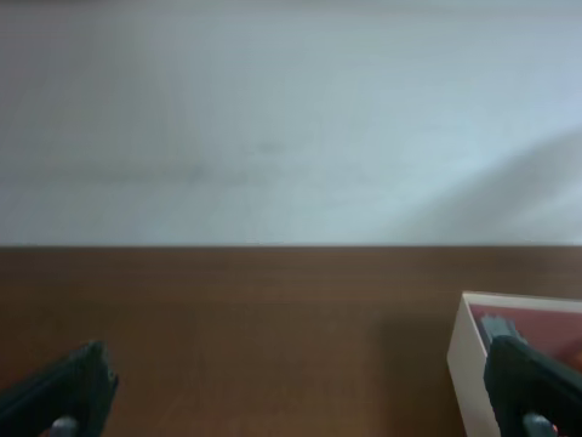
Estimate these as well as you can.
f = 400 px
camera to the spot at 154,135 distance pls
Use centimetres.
59.3 cm
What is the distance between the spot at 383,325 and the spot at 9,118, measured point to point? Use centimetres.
60.9 cm
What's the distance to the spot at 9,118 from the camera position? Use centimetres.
58.7 cm
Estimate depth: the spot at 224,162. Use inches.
24.0 in
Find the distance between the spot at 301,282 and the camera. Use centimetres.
57.2 cm
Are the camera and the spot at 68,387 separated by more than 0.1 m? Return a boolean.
false
